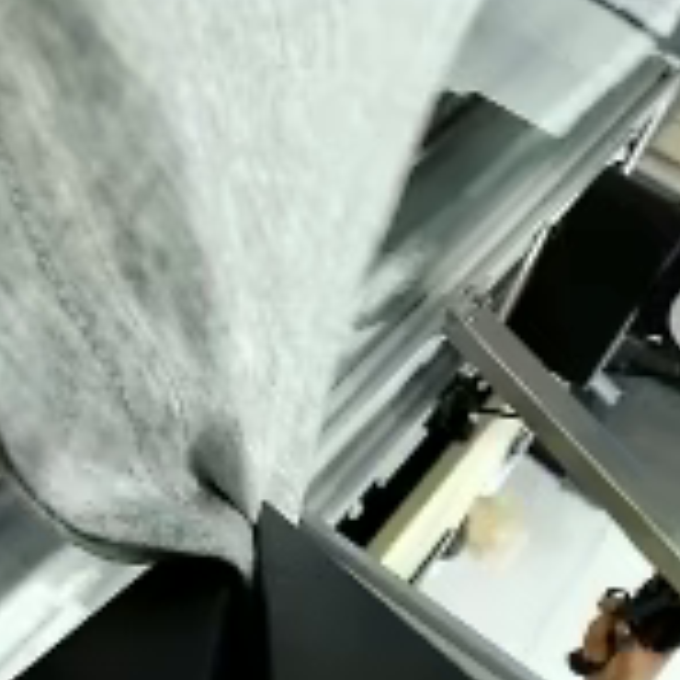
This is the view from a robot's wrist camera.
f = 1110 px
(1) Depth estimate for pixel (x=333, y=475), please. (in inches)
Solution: 25.9 inches.
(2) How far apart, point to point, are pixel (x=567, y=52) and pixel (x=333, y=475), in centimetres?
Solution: 26.9 centimetres.
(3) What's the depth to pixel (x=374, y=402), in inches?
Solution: 22.2 inches.
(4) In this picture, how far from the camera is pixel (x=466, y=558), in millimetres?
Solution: 1905 millimetres.
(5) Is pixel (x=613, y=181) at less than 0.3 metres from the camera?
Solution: Nope.
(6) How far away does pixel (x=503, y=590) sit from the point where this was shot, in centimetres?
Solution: 187.9 centimetres.
